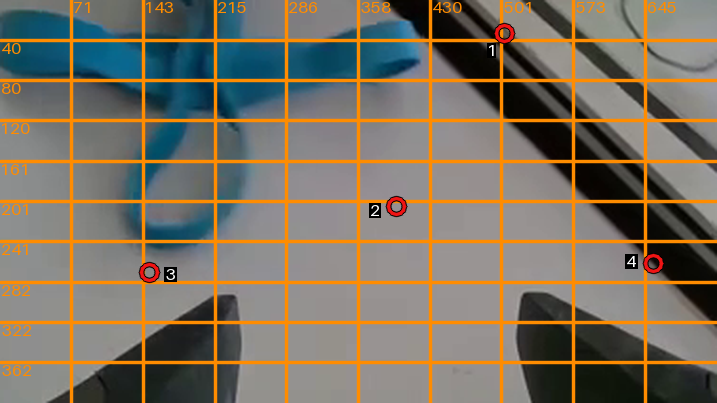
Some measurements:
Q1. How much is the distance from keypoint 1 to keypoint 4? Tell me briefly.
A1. Keypoint 1 and keypoint 4 are 0.119 metres apart.

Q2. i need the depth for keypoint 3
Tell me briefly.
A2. The distance from the camera to keypoint 3 is 0.201 metres.

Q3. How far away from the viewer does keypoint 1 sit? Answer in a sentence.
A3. As far as I can tell, keypoint 1 is 0.284 metres from the camera.

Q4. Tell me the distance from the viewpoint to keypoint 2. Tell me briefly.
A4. Keypoint 2 sits 0.243 metres from the camera.

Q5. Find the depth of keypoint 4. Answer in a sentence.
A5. From the viewpoint of this photo, keypoint 4 is 0.269 metres away.

